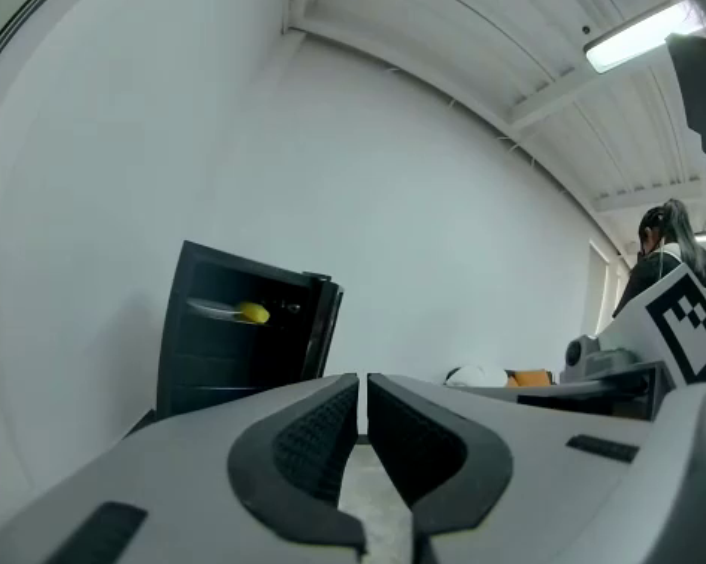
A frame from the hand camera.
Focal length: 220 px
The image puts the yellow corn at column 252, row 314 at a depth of 2.1 feet.
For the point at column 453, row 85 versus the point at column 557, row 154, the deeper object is the point at column 557, row 154.
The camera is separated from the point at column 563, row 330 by 6.4 feet.
